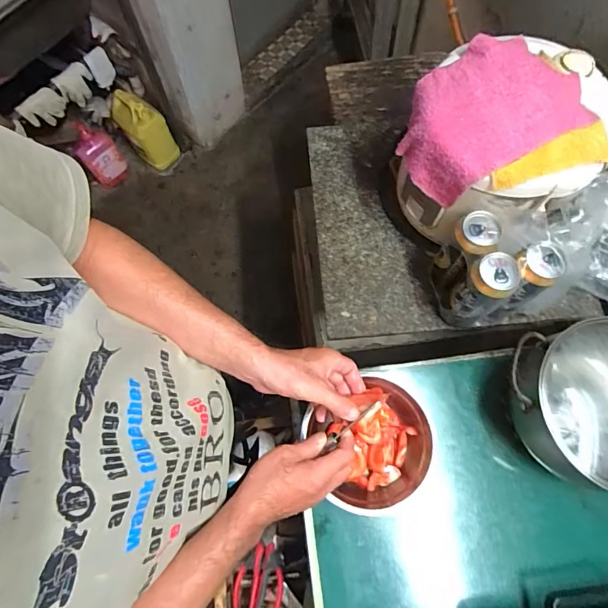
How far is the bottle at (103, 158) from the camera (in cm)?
160.2
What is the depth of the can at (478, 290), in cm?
61.6
